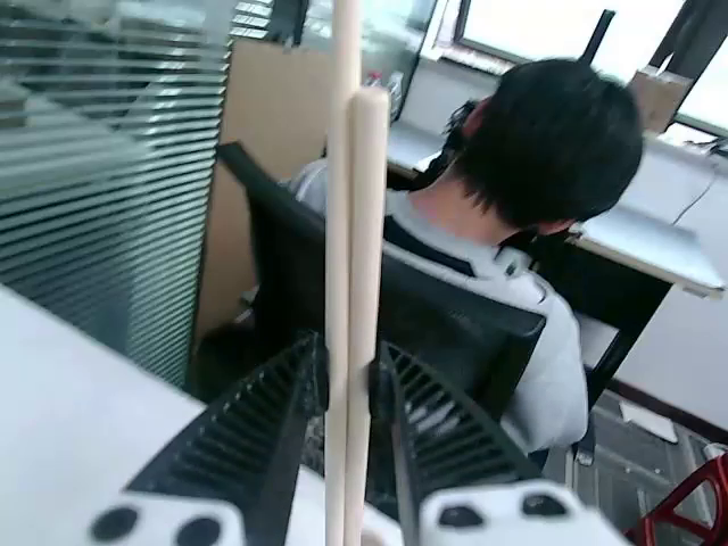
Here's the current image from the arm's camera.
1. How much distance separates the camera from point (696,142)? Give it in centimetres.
186.9 centimeters
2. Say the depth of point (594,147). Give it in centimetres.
54.8 centimeters
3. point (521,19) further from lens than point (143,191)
Yes
